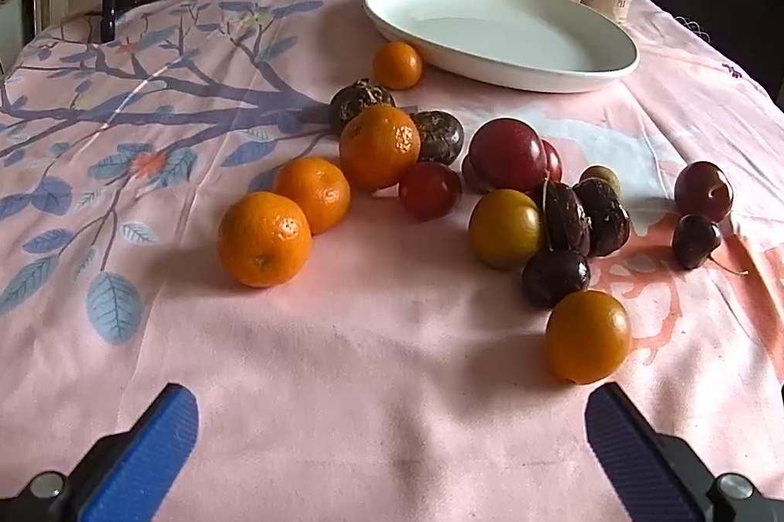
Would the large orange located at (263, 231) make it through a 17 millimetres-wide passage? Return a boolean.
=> false
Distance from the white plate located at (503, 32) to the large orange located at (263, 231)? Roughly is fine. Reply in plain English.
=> The distance is about 356 millimetres.
